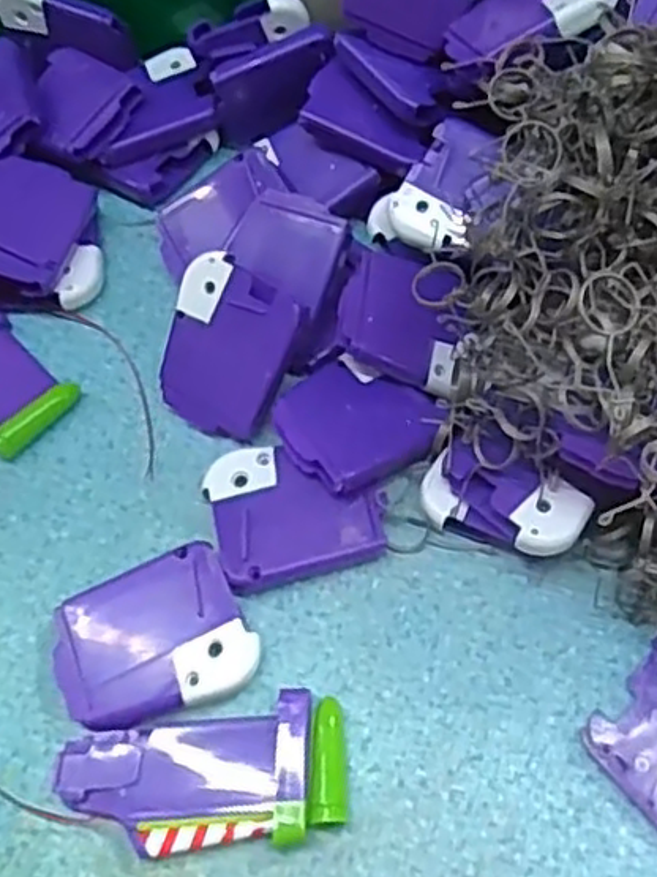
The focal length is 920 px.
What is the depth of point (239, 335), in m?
0.347
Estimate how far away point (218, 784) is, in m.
0.285
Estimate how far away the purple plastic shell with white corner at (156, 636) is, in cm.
31.1
